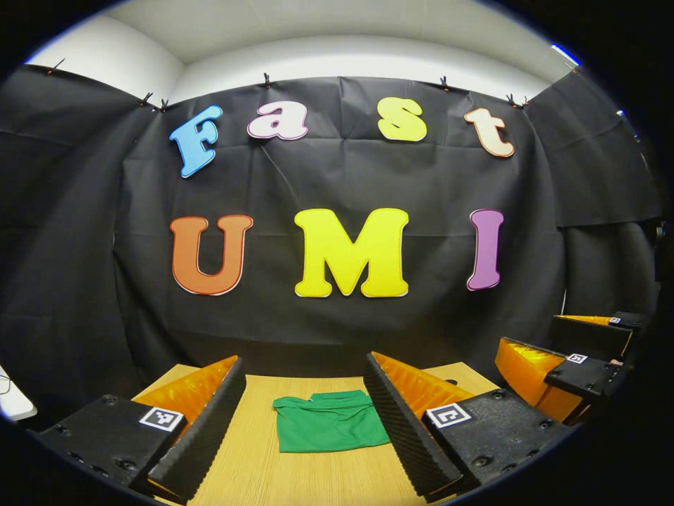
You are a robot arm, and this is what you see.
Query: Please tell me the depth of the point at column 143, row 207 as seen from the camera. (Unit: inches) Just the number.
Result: 22
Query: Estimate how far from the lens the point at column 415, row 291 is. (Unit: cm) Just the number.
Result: 66
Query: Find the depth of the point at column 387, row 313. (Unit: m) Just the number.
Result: 0.64
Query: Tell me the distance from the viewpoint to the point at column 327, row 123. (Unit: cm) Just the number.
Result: 63
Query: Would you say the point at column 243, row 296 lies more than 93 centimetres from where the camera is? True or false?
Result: False.
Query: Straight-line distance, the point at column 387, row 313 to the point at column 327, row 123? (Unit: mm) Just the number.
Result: 711
